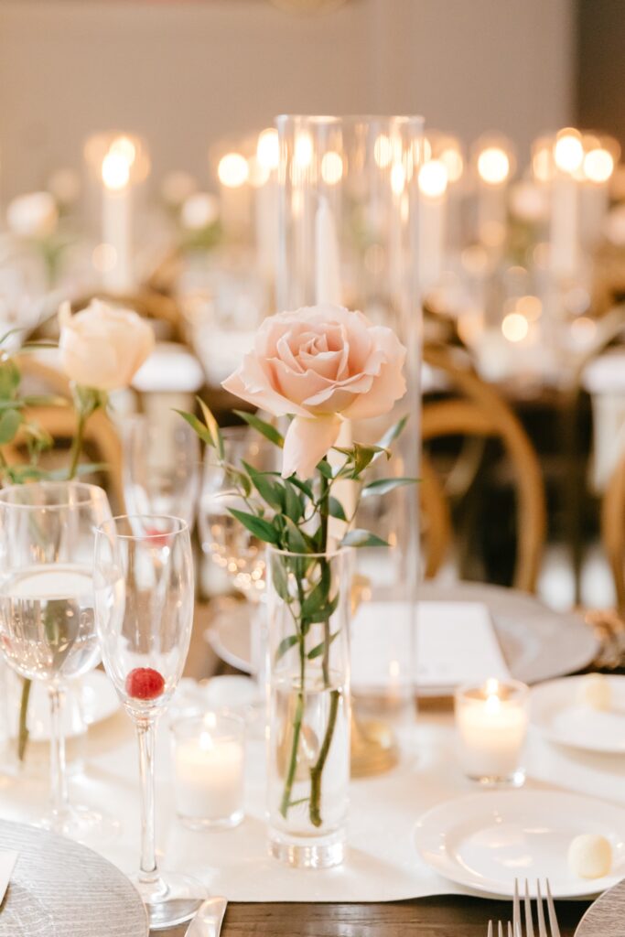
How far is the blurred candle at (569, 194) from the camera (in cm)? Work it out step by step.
Endpoints: (569, 128), (563, 277)
Physical size ≈ 36.7 cm
Size in the image = √((569 − 563)² + (277 − 128)²) = 149 px
Focal length ≈ 2180 px
Distance from the camera = focal length × physical size / size in the image = 2180 × 36.7 / 149 = 537.0 cm
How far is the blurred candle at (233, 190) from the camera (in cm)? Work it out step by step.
Endpoints: (232, 151), (236, 241)
Physical size ≈ 30.7 cm
Size in the image = √((236 − 232)² + (241 − 151)²) = 90 px
Distance from the camera = focal length × physical size / size in the image = 2180 × 30.7 / 90 = 743.6 cm
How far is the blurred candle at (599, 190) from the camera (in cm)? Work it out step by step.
Endpoints: (602, 136), (592, 248)
Physical size ≈ 35.9 cm
Size in the image = √((602 − 592)² + (248 − 136)²) = 112 px
Distance from the camera = focal length × physical size / size in the image = 2180 × 35.9 / 112 = 698.8 cm
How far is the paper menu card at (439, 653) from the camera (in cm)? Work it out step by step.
Endpoints: (351, 648), (500, 648)
Physical size ≈ 11.6 cm
Size in the image = 500 − 351 = 149 px
Distance from the camera = focal length × physical size / size in the image = 2180 × 11.6 / 149 = 169.7 cm
